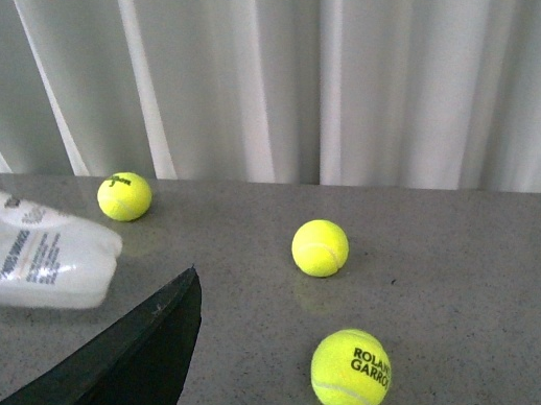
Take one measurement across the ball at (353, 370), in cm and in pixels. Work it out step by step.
Real size ≈ 6.4 cm
Edges: (315, 390), (386, 354)
Apparent size = sqrt((386 - 315)^2 + (390 - 354)^2) = 80 px
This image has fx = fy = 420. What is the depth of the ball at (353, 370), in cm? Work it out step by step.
Depth = focal length * real size / apparent size = 420 * 6.4 / 80 = 33.6 cm
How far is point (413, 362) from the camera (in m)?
0.400
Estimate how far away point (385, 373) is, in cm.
33.9
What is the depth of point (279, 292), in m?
0.478
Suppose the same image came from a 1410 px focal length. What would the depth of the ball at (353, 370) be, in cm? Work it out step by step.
Depth = focal length * real size / apparent size = 1410 * 6.4 / 80 = 112.8 cm
